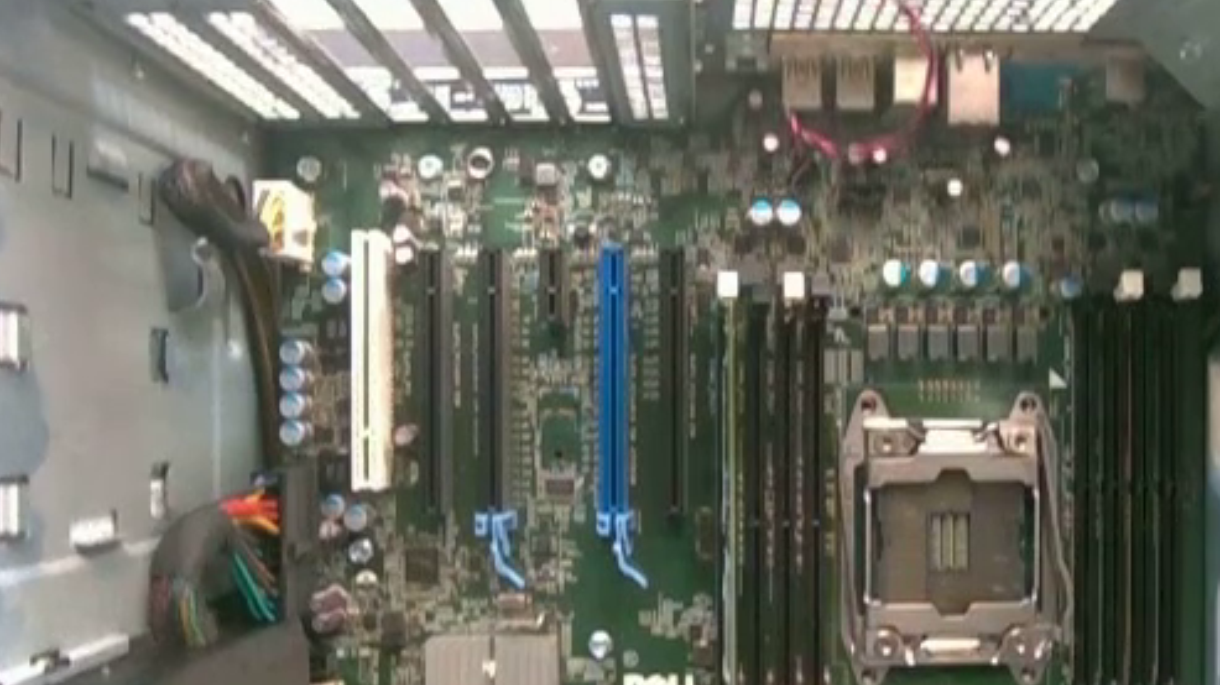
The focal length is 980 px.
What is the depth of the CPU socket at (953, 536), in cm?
34.5
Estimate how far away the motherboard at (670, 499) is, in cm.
34.5
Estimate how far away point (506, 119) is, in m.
0.336
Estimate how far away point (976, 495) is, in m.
0.342
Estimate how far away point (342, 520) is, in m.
0.335
